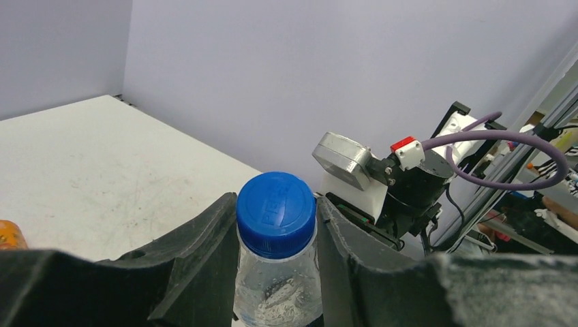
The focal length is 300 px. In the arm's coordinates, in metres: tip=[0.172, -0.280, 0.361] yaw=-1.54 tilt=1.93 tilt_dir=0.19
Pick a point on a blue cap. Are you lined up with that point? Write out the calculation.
Blue cap: pixel (275, 201)
Going straight down, the gripper lands: below the image
Error right in the image ≈ -0.006 m
Error up in the image ≈ -0.025 m (measured parallel to the ground, though from here the point appears above the landing spot)
Image right, in the arm's axes = (cos(yaw), sin(yaw)) = (cos(-1.54), sin(-1.54)) = (0.031, -1.000)
Image up, in the arm's axes = (-sin(yaw), cos(yaw)) = (1.000, 0.031)
Move = error right * image right + error up * image up = -0.006 * (0.031, -1.000) + (-0.025) * (1.000, 0.031) = (-0.025, 0.005) m
Target = tip + move = (0.172, -0.280) + (-0.025, 0.005) = (0.147, -0.275) m
Length of the move = sqrt((-0.025)^2 + 0.005^2) = 0.025 m
Lined up (within 0.02 m)? 0.025 >= 0.02, so no
